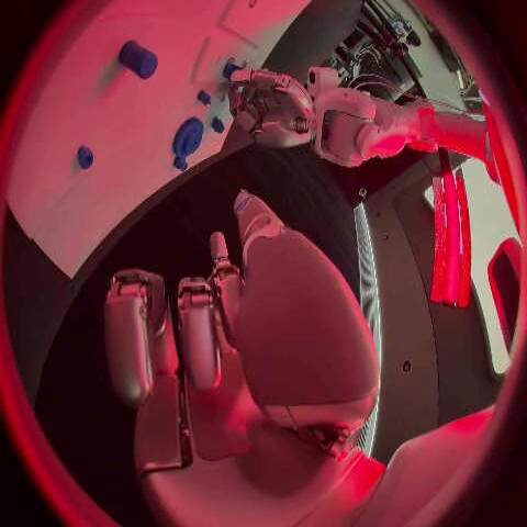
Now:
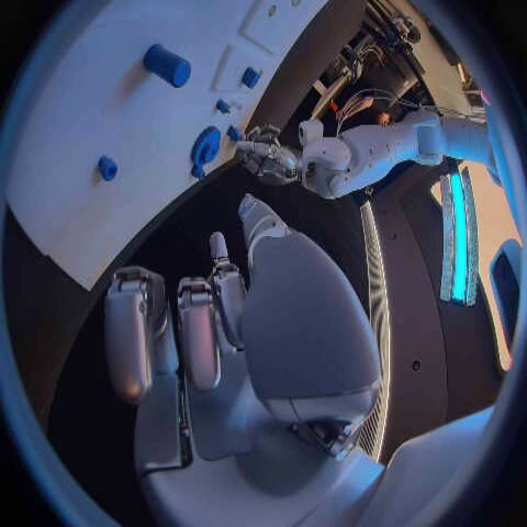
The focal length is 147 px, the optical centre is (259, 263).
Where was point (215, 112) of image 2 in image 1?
[197, 103]
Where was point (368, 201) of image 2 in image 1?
[361, 203]
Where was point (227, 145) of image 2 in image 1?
[212, 137]
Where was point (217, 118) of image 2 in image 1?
[199, 109]
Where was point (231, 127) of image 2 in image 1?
[214, 119]
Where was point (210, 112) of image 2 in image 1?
[191, 103]
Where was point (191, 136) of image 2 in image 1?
[172, 127]
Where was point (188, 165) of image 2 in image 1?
[170, 155]
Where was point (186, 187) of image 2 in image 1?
[168, 178]
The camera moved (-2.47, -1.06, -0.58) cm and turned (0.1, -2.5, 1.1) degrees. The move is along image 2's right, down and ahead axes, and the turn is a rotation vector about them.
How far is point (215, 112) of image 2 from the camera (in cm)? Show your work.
Same point in image 1: (197, 103)
Lens distortion: too large to triangulate
Depth ≈ 17.1 cm
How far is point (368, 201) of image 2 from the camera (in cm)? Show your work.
Same point in image 1: (361, 203)
Lens distortion: too large to triangulate
Depth ≈ 218.6 cm
